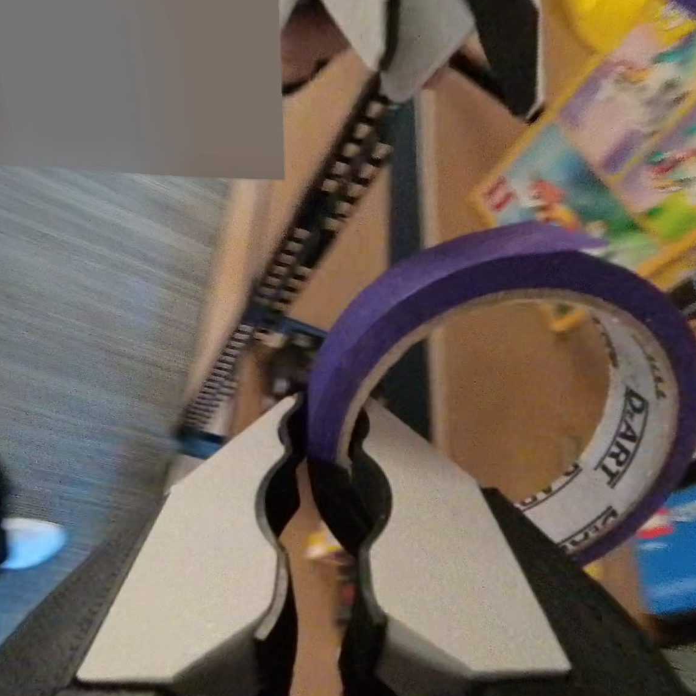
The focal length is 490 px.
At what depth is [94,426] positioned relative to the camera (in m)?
1.33

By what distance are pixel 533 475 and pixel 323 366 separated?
9.69 inches

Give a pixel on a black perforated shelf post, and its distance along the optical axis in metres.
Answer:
(315, 234), 0.730 metres

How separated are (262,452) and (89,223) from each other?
6.106ft

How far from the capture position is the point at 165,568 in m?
0.07

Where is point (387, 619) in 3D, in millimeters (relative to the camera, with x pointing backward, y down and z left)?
(-65, 39, -6)

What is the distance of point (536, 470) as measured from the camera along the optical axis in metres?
0.32

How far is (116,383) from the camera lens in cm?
143.4

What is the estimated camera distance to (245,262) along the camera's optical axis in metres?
1.83

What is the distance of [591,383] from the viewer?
1.330 feet

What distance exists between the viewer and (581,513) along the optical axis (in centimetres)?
14.0

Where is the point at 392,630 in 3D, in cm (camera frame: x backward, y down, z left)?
(-6.3, 4.0, -0.7)

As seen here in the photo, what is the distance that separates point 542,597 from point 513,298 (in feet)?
0.18

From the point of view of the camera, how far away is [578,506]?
0.14m
